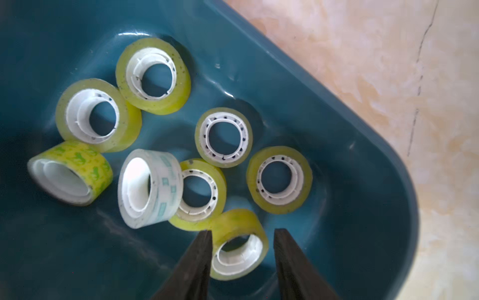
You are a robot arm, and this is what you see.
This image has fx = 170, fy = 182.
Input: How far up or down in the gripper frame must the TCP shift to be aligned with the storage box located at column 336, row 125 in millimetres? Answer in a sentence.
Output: Aligning the fingers with the storage box located at column 336, row 125, as seen in the wrist camera, takes a vertical move of 57 mm up.
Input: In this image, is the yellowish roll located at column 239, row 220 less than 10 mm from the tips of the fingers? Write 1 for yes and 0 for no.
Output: 0
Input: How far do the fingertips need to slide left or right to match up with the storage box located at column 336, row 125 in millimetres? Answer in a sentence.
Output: The lateral shift required before the jaws line up with the storage box located at column 336, row 125 is 54 mm right.
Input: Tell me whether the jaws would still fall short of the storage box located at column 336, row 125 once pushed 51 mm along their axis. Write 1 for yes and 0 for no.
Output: 0
